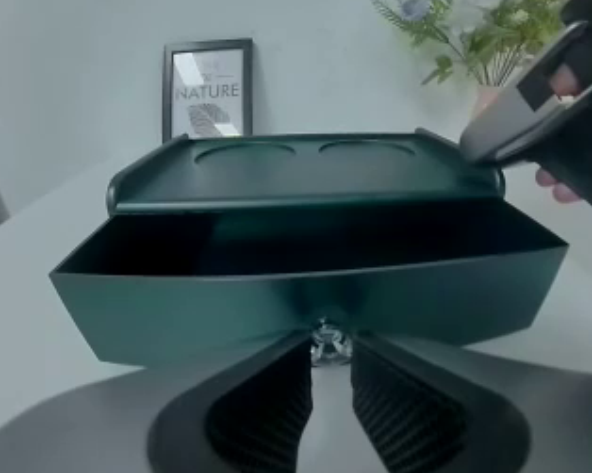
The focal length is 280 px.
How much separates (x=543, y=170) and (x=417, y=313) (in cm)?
12.4

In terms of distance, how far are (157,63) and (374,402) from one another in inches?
21.73

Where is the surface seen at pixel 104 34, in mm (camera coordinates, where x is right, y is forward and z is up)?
(-356, 383, 345)

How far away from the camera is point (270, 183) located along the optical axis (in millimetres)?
165

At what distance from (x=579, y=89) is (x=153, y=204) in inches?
9.03

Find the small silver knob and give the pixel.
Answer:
(321, 343)

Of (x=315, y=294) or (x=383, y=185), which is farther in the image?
(x=383, y=185)

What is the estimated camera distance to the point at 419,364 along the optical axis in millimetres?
78

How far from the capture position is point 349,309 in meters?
0.12

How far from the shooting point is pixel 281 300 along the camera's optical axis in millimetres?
123

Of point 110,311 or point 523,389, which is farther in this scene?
point 110,311

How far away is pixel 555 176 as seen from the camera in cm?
12.8

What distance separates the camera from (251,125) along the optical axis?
1.415ft

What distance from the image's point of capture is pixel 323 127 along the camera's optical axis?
482mm

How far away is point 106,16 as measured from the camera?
36.6 centimetres

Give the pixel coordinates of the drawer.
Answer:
(308, 276)

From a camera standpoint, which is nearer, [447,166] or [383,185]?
[383,185]

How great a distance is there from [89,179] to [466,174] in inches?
19.72

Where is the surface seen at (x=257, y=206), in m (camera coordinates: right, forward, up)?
(-0.021, 0.154, 0.016)
